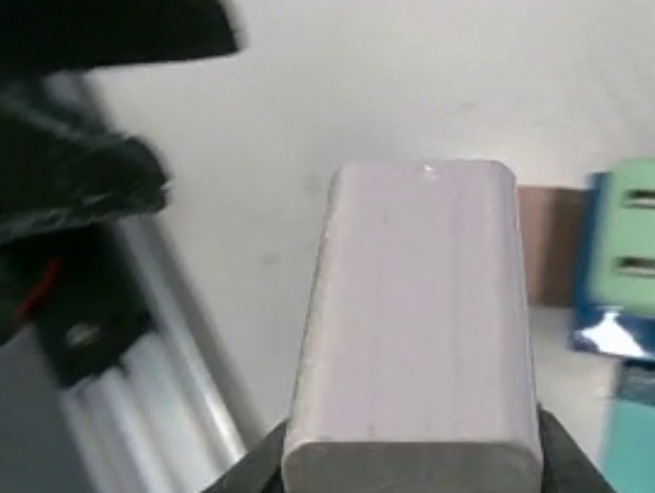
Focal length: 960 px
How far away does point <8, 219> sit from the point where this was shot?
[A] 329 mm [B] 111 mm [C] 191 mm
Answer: C
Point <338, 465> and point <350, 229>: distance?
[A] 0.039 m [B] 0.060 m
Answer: A
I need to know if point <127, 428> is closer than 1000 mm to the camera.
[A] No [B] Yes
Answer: B
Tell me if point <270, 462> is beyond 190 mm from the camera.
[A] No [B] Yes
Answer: A
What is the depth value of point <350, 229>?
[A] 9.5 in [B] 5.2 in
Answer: B
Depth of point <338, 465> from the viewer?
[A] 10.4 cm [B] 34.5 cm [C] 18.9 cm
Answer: A
